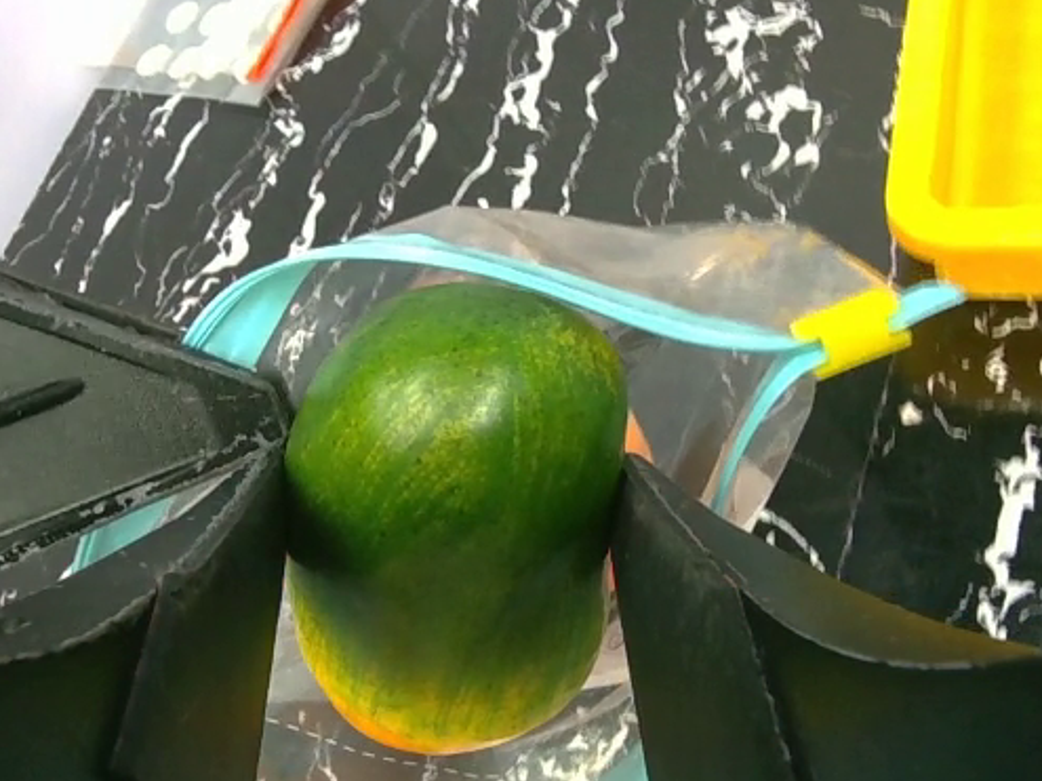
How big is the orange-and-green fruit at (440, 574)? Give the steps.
Actual span ≈ 7.9 cm
Edges: (419, 752), (476, 284)
Span in the image = sqrt((476 - 419)^2 + (752 - 284)^2) = 471 px
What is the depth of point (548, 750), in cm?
28.6
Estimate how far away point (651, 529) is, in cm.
11.6
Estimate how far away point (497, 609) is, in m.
0.125
